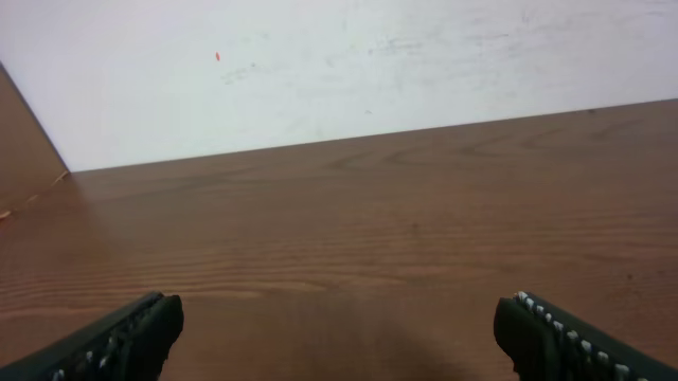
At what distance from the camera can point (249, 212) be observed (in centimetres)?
45.1

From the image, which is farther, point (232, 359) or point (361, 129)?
point (361, 129)

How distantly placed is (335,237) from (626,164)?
1.245 feet

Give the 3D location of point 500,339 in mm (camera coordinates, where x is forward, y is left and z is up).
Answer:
(95, -44, -41)

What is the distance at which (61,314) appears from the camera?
33.7cm

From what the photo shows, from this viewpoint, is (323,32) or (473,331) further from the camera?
(323,32)

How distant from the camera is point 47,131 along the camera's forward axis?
1.989ft

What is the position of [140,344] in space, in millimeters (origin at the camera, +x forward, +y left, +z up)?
(78, 46, -35)

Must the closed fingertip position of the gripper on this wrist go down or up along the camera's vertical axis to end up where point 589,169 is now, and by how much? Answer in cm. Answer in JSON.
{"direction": "up", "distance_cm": 6.0}

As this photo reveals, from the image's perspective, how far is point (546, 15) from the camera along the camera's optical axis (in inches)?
20.16

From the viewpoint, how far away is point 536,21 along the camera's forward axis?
51.6 centimetres

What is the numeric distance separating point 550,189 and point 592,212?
53 millimetres

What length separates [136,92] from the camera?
0.572m

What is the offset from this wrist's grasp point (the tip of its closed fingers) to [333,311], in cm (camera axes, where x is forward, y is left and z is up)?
(20.4, 0.6, -7.1)

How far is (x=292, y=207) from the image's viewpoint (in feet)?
1.468

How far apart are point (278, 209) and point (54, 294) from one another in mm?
256

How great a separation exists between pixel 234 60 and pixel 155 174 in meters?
0.237

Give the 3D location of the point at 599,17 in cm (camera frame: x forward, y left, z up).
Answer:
(51.4, -38.9, 26.2)

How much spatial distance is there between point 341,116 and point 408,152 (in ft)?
0.447

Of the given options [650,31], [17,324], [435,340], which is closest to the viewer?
[435,340]

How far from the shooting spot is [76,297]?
0.355 metres

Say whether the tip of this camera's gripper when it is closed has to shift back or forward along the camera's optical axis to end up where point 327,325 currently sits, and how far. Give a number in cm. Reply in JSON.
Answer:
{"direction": "forward", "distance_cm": 19.3}

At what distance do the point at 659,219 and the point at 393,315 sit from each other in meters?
0.290

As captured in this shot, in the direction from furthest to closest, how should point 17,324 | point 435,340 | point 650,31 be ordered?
1. point 650,31
2. point 17,324
3. point 435,340

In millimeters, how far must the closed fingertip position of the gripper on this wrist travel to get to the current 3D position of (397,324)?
206

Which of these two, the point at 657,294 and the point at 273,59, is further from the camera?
the point at 273,59

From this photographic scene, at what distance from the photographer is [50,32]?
1.724 feet
